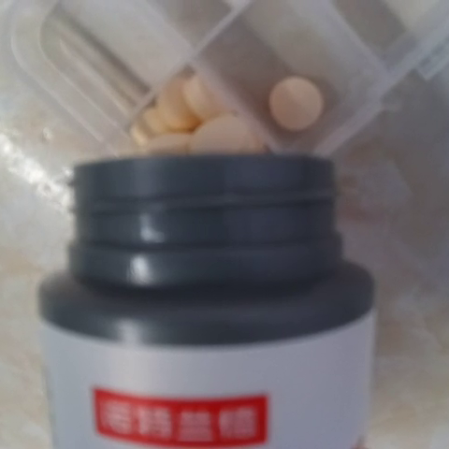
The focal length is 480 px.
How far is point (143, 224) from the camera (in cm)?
5.8
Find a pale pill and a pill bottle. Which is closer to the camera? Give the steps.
Pale pill: pixel (175, 111), depth ~ 9.8 cm
Pill bottle: pixel (209, 313), depth ~ 5.0 cm
Comparison: 5.0 < 9.8
Closer to the camera: pill bottle
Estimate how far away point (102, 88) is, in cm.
10.6
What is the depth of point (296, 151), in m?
0.11
